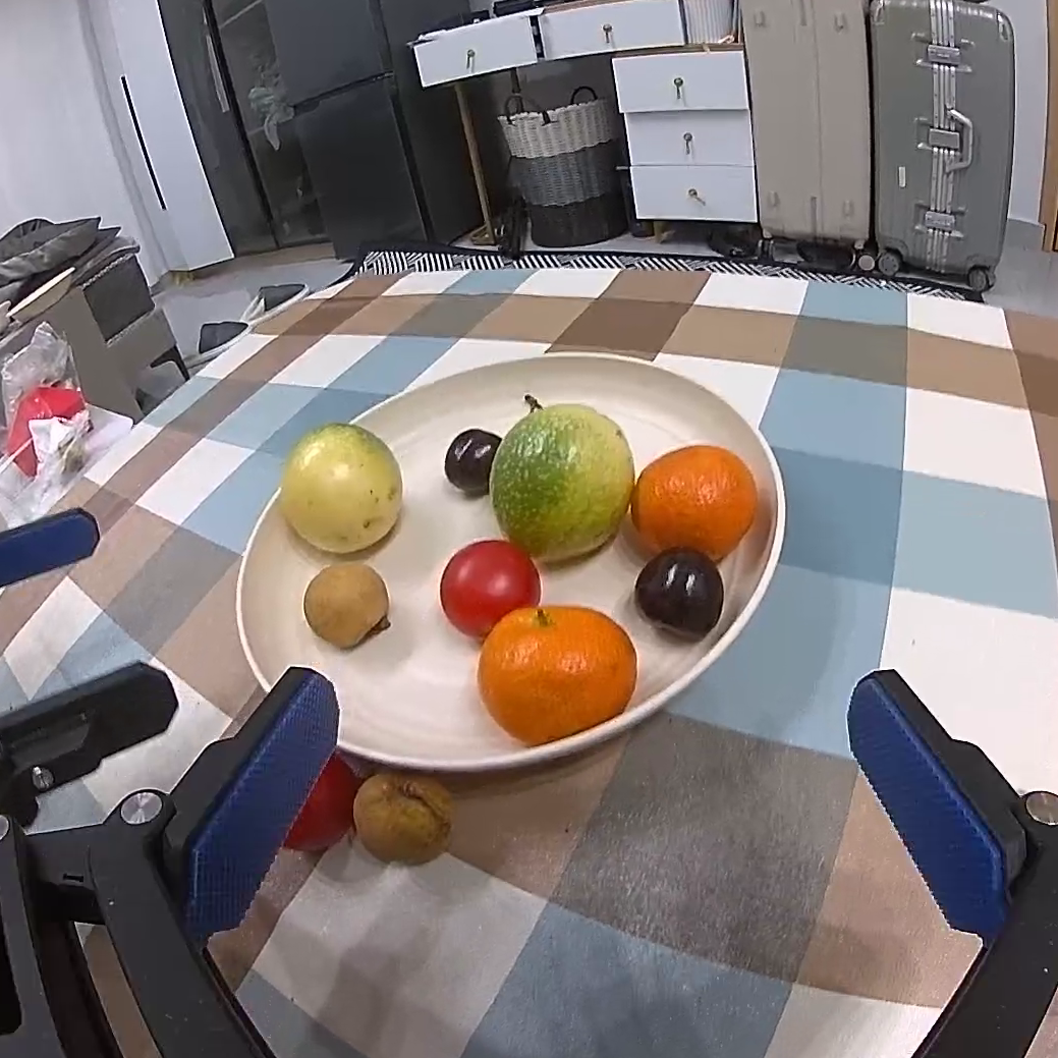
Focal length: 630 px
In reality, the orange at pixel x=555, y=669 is 4.1 centimetres wide.
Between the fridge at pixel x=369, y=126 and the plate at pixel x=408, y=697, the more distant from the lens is the fridge.
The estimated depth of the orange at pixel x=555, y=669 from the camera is 14.6 centimetres.
